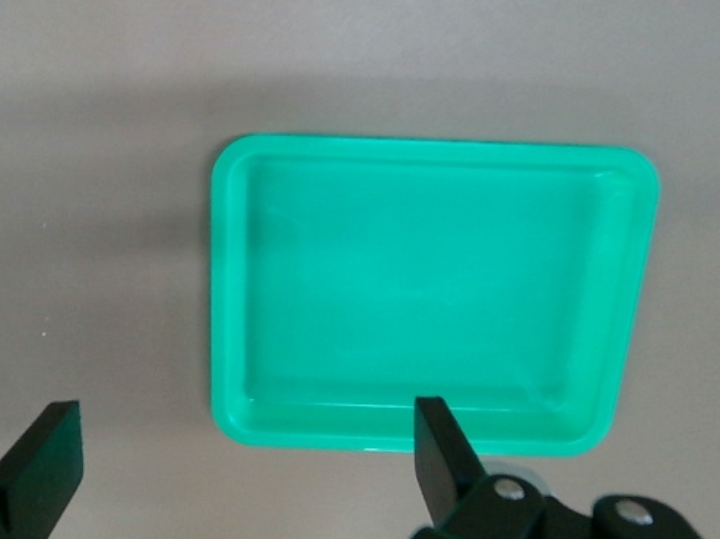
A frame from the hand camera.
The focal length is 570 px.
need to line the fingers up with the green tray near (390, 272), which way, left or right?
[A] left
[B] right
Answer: B
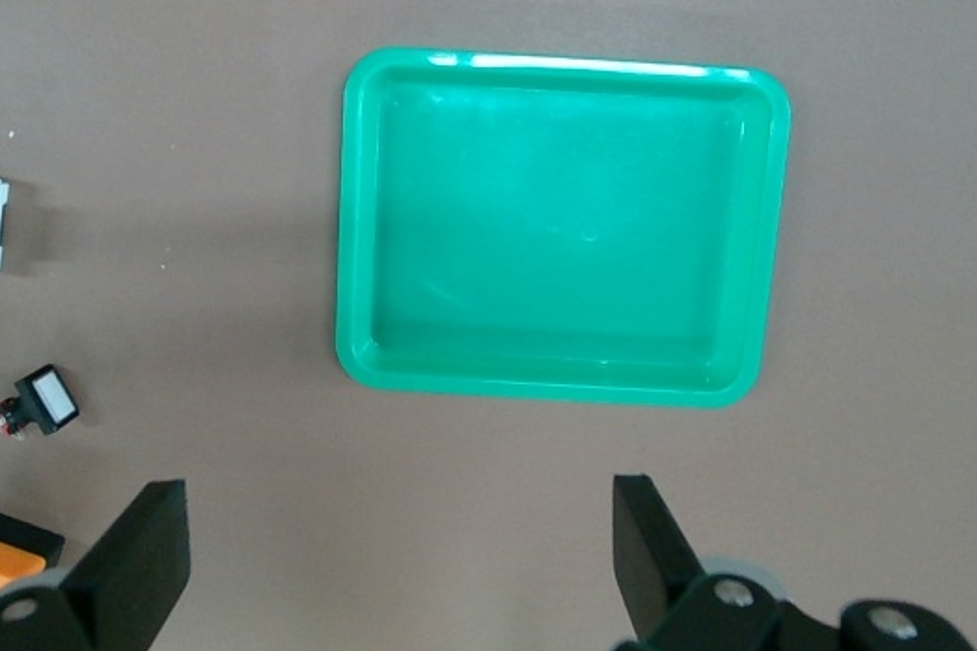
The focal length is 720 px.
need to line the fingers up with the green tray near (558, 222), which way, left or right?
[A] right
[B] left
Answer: A
